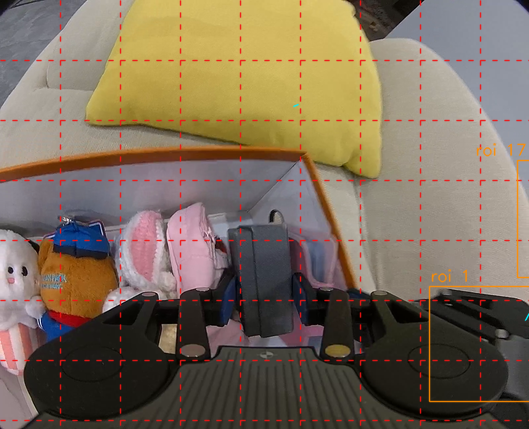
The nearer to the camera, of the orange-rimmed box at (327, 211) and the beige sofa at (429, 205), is the orange-rimmed box.
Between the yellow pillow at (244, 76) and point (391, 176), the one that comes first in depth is the yellow pillow at (244, 76).
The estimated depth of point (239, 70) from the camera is 24cm.
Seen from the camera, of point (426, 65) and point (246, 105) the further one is point (426, 65).
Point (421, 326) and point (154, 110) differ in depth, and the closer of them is point (421, 326).
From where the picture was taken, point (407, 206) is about 35cm away.
